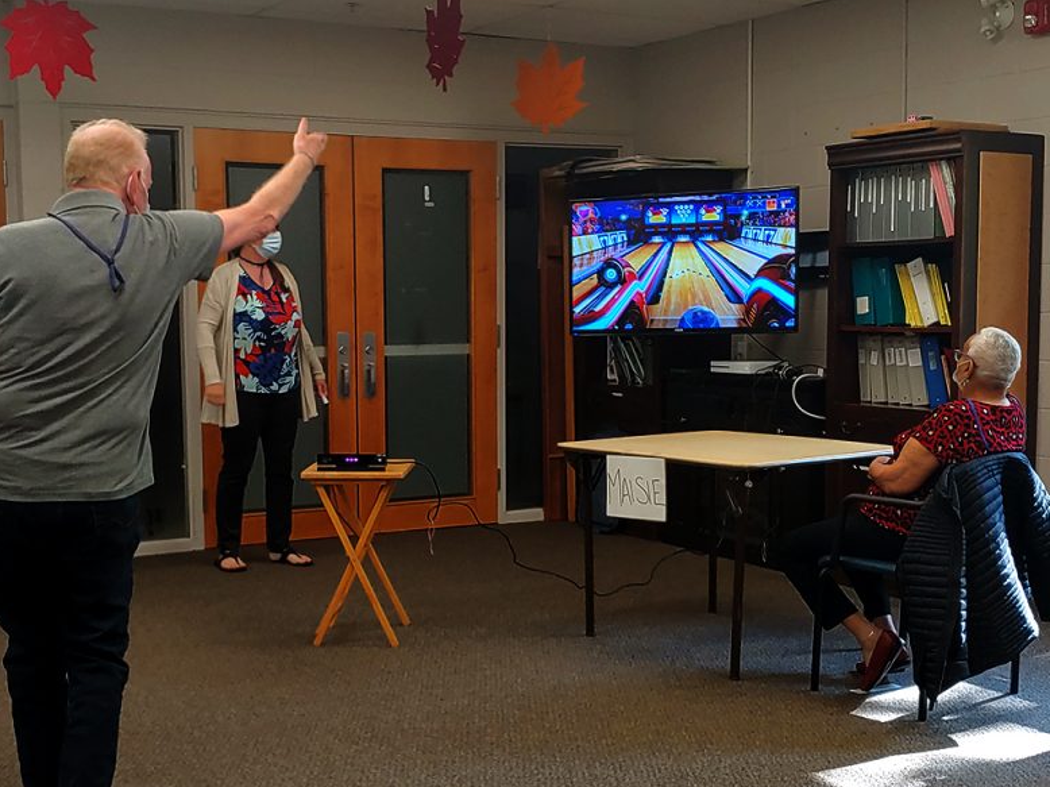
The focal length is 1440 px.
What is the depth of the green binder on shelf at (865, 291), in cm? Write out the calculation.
Edge pixels: (863, 257), (864, 325)
Actual size ≈ 29.0 cm
Apparent size = √((864 − 863)² + (325 − 257)²) = 68 px
Distance = focal length × actual size ÷ apparent size = 1440 × 29.0 ÷ 68 = 614.1 cm
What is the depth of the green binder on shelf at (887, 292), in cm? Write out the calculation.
Edge pixels: (886, 258), (890, 325)
Actual size ≈ 27.8 cm
Apparent size = √((890 − 886)² + (325 − 258)²) = 67 px
Distance = focal length × actual size ÷ apparent size = 1440 × 27.8 ÷ 67 = 597.5 cm
